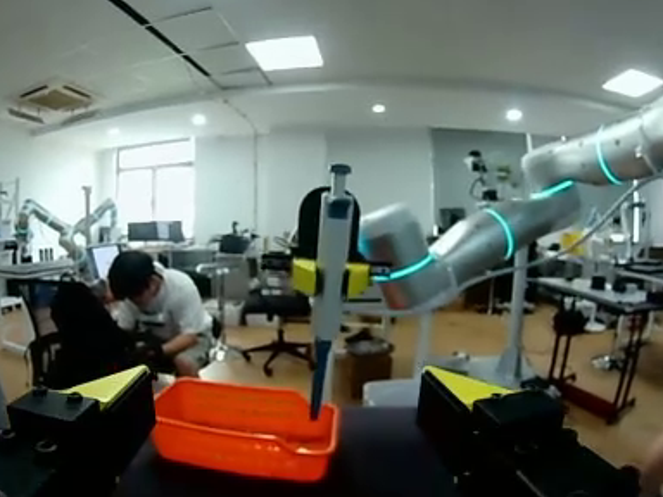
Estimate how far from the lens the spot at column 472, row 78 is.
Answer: Approximately 3446 mm.
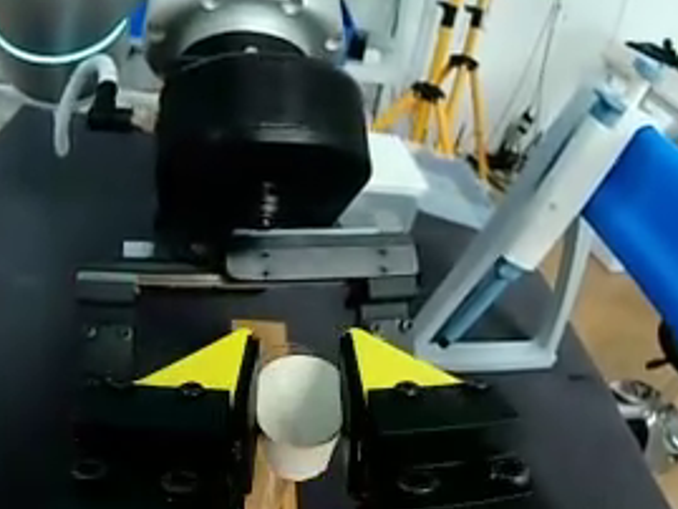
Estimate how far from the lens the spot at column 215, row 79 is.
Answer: Approximately 143 mm.
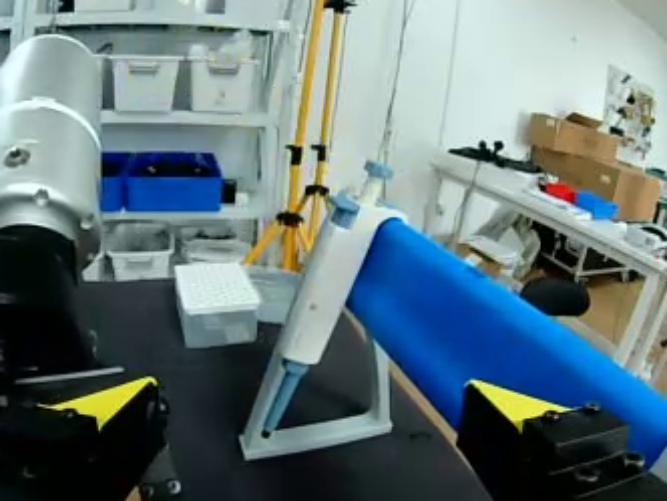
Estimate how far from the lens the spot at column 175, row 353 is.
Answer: Approximately 526 mm.
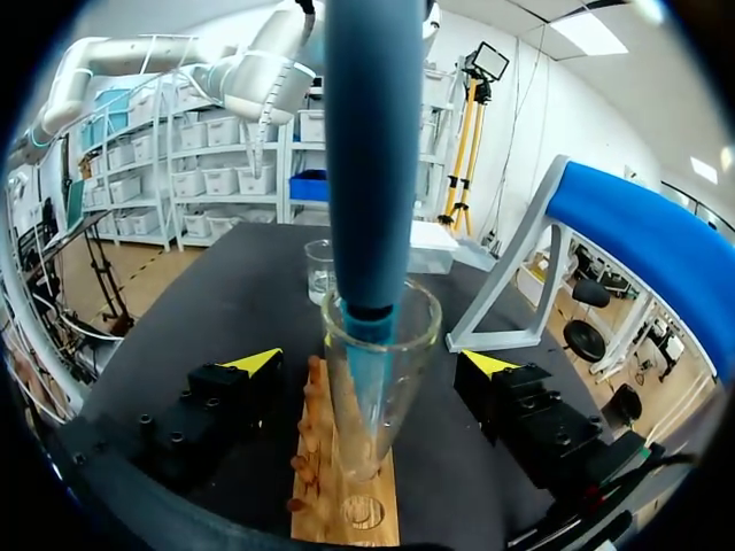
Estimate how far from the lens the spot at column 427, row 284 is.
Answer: Approximately 442 mm.
